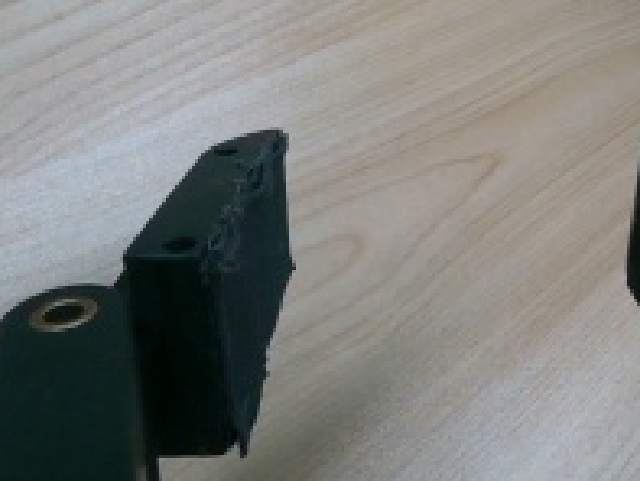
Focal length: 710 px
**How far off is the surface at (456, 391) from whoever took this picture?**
0.153 metres.

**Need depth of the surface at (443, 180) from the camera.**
0.177 metres.

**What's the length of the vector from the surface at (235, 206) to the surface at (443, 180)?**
0.099 metres.

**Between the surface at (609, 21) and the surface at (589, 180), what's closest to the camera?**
The surface at (589, 180).

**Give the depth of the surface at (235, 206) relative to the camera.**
0.089 metres.

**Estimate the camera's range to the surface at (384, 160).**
0.176 metres.

